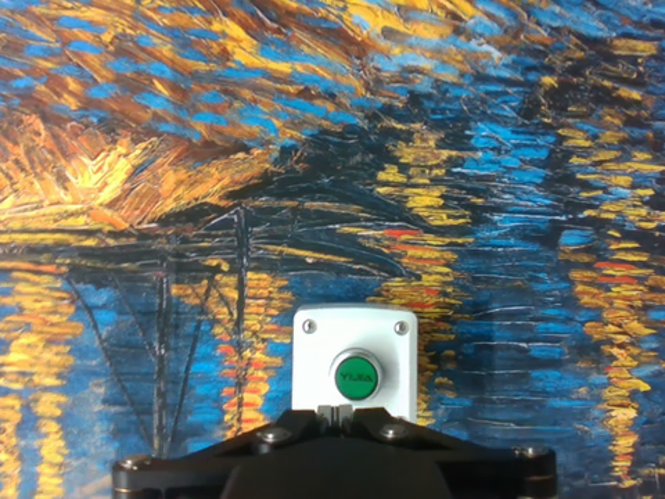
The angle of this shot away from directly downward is 1°.
